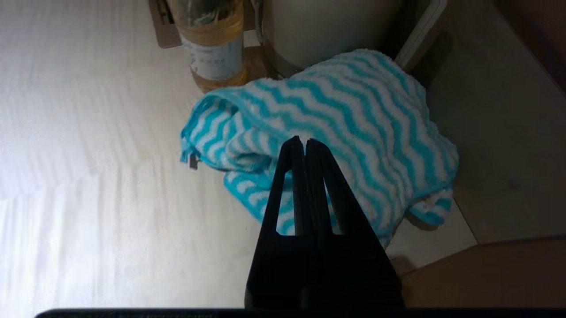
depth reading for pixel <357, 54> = 10.1 inches
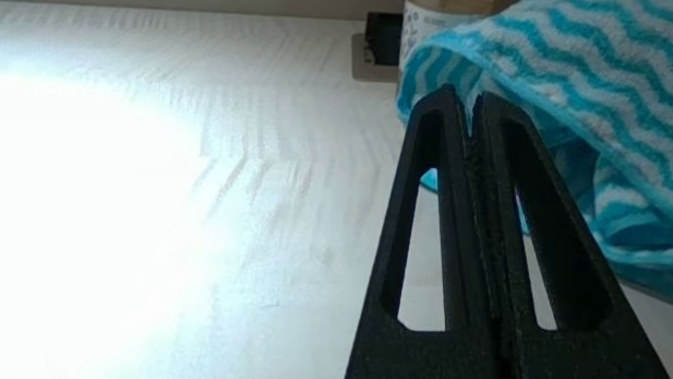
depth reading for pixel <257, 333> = 13.0 inches
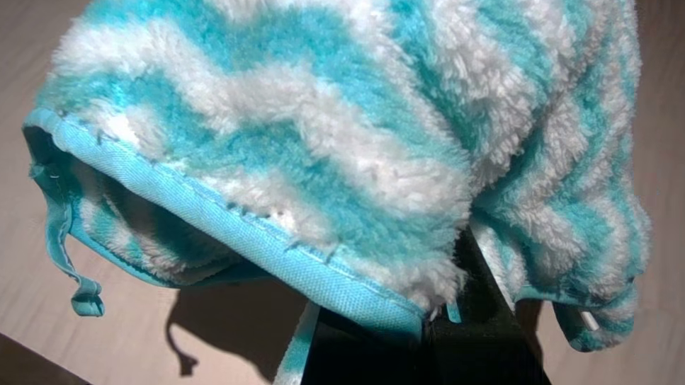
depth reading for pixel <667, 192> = 13.1 inches
